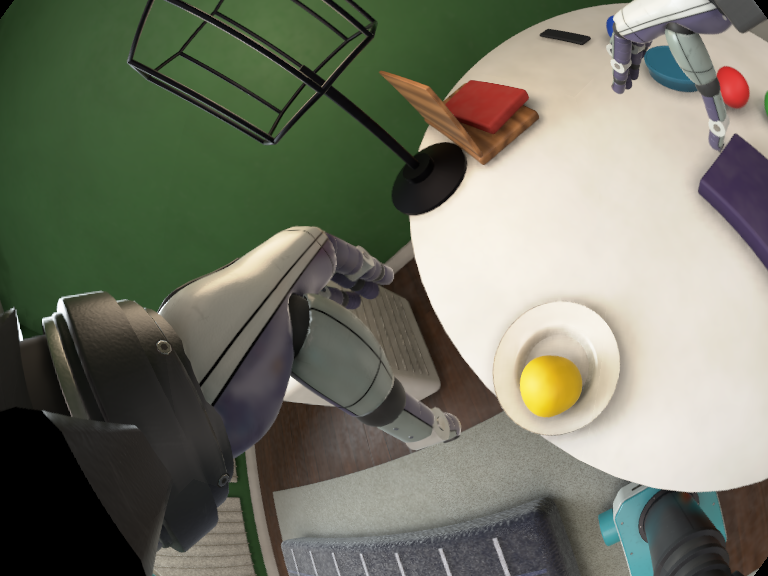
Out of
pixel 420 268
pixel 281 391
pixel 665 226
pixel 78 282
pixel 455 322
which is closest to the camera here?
pixel 281 391

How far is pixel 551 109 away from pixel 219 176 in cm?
116.9

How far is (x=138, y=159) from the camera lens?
2.498 ft

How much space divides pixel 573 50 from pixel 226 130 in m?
1.175

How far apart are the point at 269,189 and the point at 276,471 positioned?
6.848ft

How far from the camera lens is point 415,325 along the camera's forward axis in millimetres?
1376

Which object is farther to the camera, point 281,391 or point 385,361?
point 385,361

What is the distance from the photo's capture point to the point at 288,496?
1.624m

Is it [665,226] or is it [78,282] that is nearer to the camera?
[665,226]

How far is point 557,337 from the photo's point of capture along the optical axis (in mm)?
337

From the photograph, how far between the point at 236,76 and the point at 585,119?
1059mm

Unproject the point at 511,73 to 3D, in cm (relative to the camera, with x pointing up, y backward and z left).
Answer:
(59.1, -56.5, -35.1)

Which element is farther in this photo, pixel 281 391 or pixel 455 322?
pixel 455 322

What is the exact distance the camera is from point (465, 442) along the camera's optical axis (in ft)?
3.348

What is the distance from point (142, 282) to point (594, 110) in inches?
78.25

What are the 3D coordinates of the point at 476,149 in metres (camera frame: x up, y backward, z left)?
(0.277, -0.498, -0.185)

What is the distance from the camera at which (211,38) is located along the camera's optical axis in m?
0.562

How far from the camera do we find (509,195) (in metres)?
0.473

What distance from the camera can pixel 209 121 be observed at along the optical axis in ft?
2.597

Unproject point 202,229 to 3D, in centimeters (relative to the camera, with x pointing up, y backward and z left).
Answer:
(27.4, -111.7, 85.1)

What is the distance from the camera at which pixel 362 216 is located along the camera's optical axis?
4.400ft

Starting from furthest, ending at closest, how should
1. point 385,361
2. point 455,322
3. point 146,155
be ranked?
1. point 146,155
2. point 455,322
3. point 385,361

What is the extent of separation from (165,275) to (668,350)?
1845 millimetres
